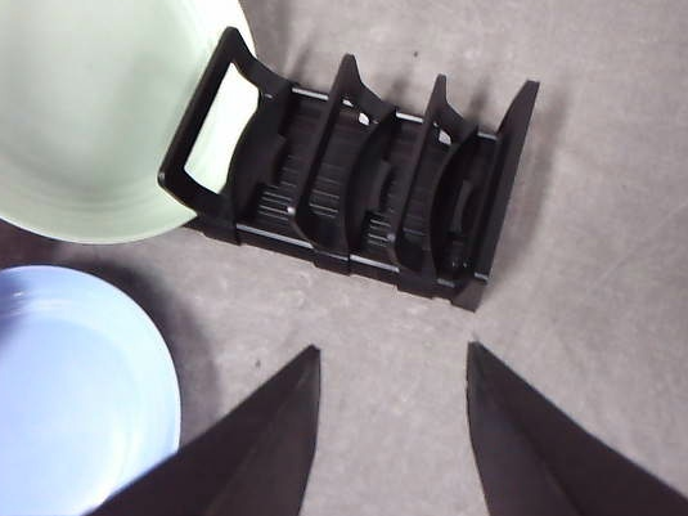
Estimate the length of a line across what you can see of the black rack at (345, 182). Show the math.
Actual size ≈ 18.3 cm
Edges: (185, 112), (508, 197)
Apparent size = sqrt((508 - 185)^2 + (197 - 112)^2) = 334 px
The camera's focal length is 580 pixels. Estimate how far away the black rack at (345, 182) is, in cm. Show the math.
Distance = focal length * actual size / apparent size = 580 * 18.3 / 334 = 31.8 cm
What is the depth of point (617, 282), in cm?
35.8
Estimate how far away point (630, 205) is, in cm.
37.3
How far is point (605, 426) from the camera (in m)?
0.332
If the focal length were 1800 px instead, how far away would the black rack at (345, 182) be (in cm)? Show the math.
Distance = focal length * actual size / apparent size = 1800 * 18.3 / 334 = 98.6 cm
